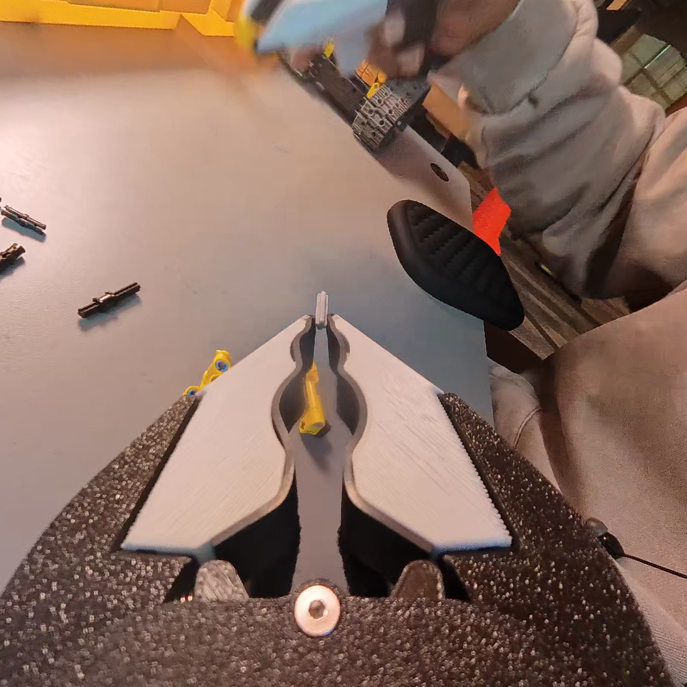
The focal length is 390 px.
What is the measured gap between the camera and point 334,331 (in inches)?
5.03

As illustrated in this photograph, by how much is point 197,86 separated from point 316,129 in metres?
0.13

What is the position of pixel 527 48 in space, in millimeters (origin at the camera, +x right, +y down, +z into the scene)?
(122, -197, 279)

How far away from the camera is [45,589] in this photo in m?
0.05

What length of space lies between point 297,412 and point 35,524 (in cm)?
9.8

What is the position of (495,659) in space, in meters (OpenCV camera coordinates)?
(0.018, 0.038, 0.047)

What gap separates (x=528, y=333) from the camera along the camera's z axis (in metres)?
2.17

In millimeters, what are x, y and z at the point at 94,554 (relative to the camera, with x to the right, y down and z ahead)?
(-40, 33, 59)

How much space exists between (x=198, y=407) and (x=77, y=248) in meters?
0.15

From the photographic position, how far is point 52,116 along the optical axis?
0.724 feet

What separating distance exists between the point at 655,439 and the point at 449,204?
1.287ft

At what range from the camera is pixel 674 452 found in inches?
8.39

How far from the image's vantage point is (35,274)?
0.17 meters

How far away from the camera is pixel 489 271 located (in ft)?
1.43

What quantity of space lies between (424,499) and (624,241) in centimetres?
39.6

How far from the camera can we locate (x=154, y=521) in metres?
0.07

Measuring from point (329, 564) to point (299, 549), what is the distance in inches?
0.65

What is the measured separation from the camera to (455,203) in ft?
1.82
